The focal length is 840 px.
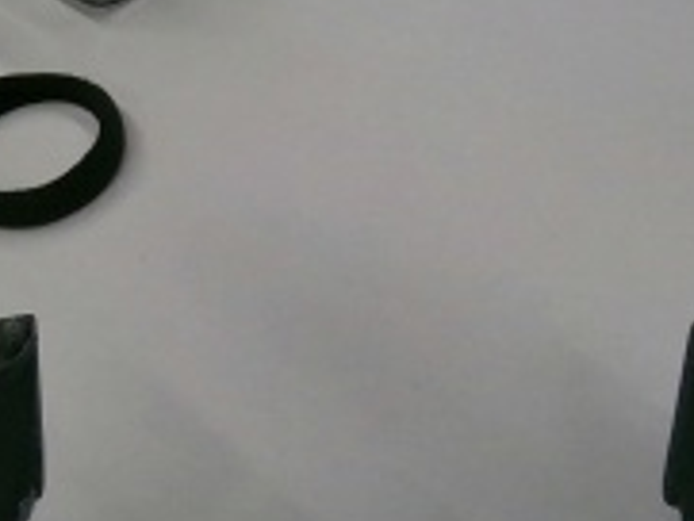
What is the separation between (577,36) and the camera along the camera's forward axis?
0.698 ft

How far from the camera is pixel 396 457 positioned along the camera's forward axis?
0.137m

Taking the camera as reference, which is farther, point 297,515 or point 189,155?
point 189,155

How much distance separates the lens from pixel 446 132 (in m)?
0.190

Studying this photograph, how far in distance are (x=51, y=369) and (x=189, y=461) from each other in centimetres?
3.4

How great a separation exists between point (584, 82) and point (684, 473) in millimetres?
126

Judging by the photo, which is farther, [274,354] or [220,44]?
[220,44]

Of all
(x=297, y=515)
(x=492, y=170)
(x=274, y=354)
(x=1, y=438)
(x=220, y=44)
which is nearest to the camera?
(x=1, y=438)

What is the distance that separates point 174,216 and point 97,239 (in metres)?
0.017

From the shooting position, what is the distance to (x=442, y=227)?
0.171 meters

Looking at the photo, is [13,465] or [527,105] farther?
[527,105]

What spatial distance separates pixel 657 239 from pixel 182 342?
9.4 centimetres

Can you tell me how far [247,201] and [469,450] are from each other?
0.235ft

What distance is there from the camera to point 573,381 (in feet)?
0.481

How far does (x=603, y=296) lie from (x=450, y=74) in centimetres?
7.2

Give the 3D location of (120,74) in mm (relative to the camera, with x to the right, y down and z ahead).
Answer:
(-57, -47, 207)

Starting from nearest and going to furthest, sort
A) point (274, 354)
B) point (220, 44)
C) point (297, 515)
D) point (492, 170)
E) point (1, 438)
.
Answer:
point (1, 438) < point (297, 515) < point (274, 354) < point (492, 170) < point (220, 44)

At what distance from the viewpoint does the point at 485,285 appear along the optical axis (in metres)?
0.161

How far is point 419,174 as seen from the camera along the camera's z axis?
181mm

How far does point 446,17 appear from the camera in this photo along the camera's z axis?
8.63 inches

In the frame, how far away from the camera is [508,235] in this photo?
0.169 metres

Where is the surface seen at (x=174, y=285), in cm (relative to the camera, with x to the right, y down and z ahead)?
(-3.4, 0.5, 16.2)

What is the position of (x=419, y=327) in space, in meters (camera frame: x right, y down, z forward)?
(0.013, 0.012, 0.155)
